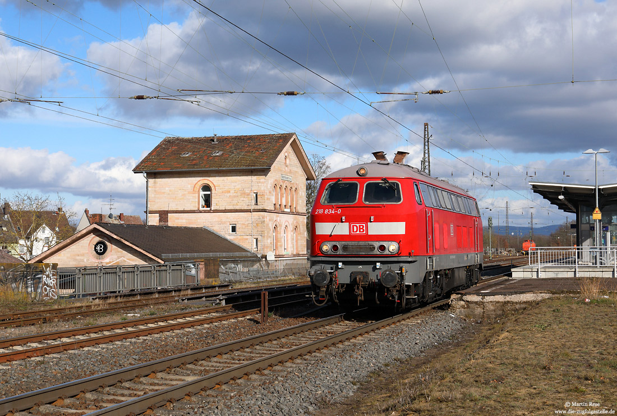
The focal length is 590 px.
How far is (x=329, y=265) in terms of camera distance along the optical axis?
15219 millimetres

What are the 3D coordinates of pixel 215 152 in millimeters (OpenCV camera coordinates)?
(-7722, -4591, 49188)

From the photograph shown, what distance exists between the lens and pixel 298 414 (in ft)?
25.5

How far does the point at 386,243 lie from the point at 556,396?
24.8 feet

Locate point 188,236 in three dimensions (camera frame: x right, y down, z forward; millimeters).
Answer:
(-8198, 1911, 40531)

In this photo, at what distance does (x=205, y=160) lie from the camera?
48281 millimetres

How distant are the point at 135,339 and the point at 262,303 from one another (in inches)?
150

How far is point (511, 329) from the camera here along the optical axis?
14.1 m

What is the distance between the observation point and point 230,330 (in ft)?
48.1

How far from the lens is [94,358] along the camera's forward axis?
11.0 m

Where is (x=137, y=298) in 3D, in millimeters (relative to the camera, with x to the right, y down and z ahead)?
(-6707, 3568, 23359)

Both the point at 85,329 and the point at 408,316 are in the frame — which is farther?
the point at 408,316

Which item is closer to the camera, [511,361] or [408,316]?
[511,361]

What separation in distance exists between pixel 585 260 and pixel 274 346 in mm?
24718

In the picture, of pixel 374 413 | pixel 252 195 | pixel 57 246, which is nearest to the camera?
pixel 374 413

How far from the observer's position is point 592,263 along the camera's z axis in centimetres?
2898

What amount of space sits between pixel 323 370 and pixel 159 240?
2770cm

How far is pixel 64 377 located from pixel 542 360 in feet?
25.7

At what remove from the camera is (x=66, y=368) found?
10055 mm

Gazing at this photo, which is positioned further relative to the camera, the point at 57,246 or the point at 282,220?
the point at 282,220

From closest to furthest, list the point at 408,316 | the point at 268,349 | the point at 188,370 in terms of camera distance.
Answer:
the point at 188,370 → the point at 268,349 → the point at 408,316

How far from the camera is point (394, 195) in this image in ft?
49.8

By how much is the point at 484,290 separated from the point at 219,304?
10.4 metres
